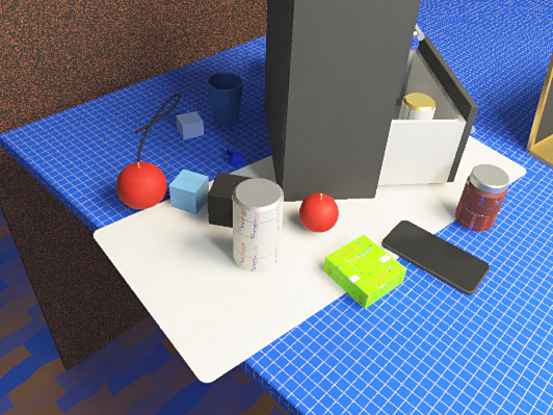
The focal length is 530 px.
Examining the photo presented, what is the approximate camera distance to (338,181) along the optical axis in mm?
844

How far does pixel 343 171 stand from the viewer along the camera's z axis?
2.726ft

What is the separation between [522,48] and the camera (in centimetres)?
134.9

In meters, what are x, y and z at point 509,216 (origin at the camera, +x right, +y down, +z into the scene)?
(0.386, 0.016, 0.860)

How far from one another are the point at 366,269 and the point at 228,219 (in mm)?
221

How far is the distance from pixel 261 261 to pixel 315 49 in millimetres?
292

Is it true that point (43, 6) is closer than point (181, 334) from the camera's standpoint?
No

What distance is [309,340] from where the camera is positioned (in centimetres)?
67.3

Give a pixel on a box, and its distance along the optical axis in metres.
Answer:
[364, 270], 0.720 metres

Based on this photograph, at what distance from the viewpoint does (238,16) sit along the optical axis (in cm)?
136.7

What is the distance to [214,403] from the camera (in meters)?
1.54

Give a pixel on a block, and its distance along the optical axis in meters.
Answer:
(189,191), 0.806 meters

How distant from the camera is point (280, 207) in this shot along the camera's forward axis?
2.251ft

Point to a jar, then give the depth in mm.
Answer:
(482, 197), 777 mm

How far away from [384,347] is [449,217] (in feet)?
0.93

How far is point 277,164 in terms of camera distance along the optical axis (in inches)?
34.45

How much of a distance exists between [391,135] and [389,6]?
8.58 inches

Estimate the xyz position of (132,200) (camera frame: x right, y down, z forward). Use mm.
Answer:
(-211, -11, 798)
